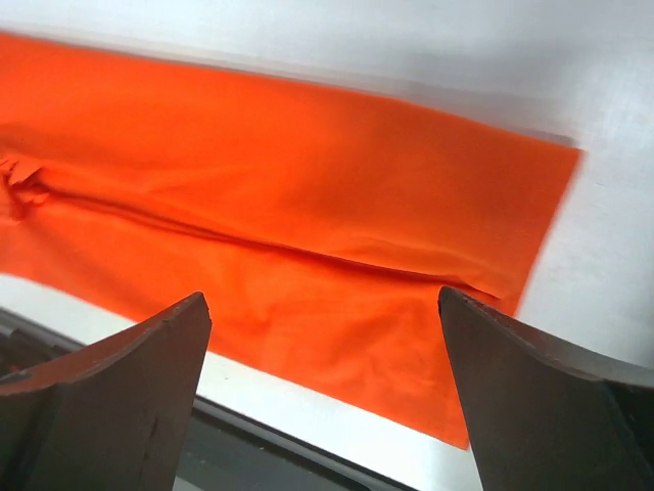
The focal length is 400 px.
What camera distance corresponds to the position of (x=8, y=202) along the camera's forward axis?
331 millimetres

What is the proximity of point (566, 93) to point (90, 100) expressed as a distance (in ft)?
0.925

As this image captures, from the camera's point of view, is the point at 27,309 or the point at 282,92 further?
the point at 27,309

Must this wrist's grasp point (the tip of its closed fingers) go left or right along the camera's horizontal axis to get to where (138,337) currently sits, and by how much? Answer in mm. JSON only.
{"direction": "left", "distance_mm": 46}

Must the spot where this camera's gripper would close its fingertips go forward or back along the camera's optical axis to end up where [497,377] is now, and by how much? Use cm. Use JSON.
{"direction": "back", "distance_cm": 4.9}

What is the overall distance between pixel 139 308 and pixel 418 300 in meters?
0.248

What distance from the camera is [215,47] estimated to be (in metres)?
0.223

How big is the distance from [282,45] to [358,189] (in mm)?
86

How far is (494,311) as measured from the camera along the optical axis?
4.60 inches

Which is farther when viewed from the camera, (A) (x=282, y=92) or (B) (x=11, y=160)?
(B) (x=11, y=160)

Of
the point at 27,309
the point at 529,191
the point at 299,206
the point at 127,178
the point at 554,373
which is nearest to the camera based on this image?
the point at 554,373

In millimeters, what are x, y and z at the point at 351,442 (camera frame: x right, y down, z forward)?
(19, 162, 336)

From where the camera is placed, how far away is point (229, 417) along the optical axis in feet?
1.281

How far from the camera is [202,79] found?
230mm

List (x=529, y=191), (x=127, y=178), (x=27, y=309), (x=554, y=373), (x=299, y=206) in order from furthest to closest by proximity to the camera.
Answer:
(x=27, y=309) > (x=127, y=178) > (x=299, y=206) > (x=529, y=191) > (x=554, y=373)

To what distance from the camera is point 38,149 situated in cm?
30.2

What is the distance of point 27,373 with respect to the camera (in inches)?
3.15

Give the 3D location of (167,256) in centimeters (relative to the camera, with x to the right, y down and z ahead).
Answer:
(-12.3, 0.4, 30.3)

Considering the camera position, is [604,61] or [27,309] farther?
[27,309]

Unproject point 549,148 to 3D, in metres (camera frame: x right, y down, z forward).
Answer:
(0.103, -0.048, 0.185)

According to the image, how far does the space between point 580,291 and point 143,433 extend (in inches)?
8.40

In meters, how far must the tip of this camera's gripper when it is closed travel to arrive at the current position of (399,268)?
0.101

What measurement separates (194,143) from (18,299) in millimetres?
348

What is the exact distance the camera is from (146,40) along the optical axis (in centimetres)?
23.7

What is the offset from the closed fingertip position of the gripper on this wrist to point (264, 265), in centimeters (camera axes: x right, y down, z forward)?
(-4.3, -0.8, 12.4)

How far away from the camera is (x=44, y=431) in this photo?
0.063 m

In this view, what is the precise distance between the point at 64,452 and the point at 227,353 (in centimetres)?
27.1
